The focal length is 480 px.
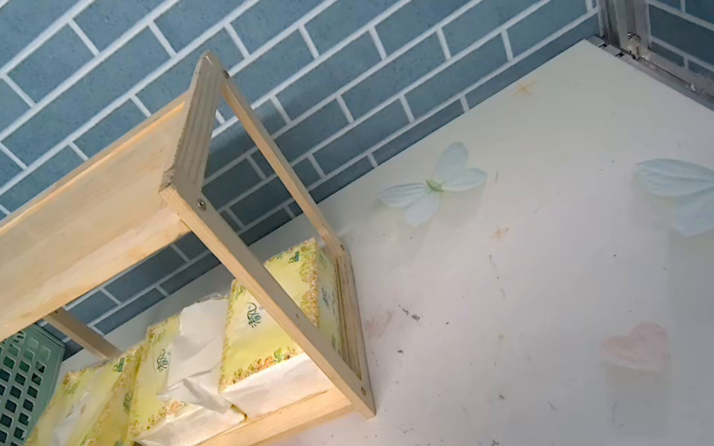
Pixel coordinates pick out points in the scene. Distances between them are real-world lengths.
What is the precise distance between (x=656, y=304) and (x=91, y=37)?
21.11 inches

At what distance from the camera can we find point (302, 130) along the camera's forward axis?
0.58 metres

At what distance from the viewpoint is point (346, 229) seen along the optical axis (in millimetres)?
547

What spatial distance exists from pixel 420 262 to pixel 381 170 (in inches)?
6.39

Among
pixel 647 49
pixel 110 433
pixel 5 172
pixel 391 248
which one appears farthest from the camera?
pixel 647 49

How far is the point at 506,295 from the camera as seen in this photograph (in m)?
0.39

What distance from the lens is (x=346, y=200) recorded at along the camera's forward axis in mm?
584

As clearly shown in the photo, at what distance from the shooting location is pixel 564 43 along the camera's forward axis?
23.41 inches

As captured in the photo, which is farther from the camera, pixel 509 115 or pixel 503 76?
pixel 503 76

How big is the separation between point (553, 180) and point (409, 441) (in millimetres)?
257

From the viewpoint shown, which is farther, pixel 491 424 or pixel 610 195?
pixel 610 195

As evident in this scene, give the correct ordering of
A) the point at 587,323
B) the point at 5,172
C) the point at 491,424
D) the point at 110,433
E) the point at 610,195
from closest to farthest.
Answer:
the point at 491,424, the point at 587,323, the point at 110,433, the point at 610,195, the point at 5,172

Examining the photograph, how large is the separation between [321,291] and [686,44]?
43.5cm

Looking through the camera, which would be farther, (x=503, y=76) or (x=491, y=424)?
(x=503, y=76)

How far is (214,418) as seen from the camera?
37.7 cm

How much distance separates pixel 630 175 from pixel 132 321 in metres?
0.60

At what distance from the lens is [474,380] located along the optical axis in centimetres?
35.3

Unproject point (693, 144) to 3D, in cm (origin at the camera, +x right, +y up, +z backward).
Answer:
(26.6, 5.5, -41.4)

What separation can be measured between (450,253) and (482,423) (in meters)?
0.16

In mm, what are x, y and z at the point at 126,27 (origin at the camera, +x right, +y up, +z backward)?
(-231, 180, -479)

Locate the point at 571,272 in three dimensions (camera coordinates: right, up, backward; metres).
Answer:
(0.164, -0.038, -0.381)

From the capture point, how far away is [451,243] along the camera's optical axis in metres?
0.46

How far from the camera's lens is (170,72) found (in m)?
0.51
